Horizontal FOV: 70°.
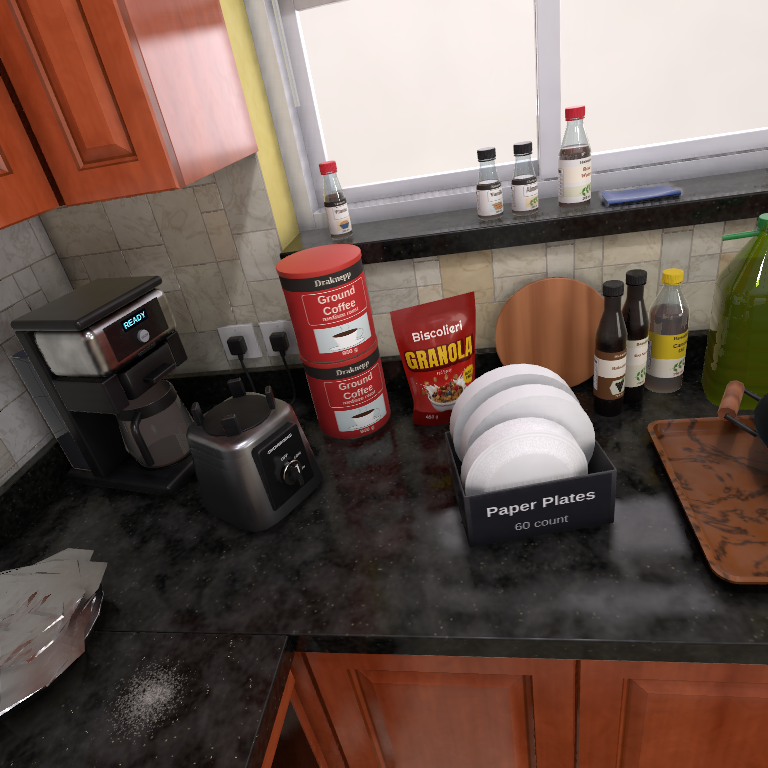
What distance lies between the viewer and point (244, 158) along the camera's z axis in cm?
103.0

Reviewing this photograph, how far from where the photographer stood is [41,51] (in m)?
0.686

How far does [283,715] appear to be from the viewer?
744mm

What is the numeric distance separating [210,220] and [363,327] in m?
0.395

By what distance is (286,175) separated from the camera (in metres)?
1.171

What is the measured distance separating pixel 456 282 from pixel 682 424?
19.02 inches

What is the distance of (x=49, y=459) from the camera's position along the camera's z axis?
3.623 feet

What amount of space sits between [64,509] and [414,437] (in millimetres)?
689

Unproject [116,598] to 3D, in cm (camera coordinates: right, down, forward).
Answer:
(-40.9, 32.8, 84.0)

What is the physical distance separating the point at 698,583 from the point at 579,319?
0.531 metres

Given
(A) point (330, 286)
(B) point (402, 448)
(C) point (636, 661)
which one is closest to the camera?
(C) point (636, 661)

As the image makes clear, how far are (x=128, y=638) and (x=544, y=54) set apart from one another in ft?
3.884

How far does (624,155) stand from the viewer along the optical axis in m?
1.071

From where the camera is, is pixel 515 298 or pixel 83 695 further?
pixel 515 298

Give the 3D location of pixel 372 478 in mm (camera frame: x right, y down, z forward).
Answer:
(-21, 169, 984)

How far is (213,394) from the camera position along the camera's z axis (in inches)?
51.31

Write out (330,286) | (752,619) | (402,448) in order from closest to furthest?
(752,619) → (330,286) → (402,448)

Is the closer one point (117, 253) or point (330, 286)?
point (330, 286)

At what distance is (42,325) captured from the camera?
34.78 inches

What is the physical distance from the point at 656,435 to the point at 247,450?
68.5 cm

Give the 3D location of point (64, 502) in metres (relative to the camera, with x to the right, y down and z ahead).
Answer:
(-0.627, 0.232, 1.077)

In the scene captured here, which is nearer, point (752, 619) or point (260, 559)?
point (752, 619)

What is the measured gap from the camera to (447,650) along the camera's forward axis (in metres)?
0.704
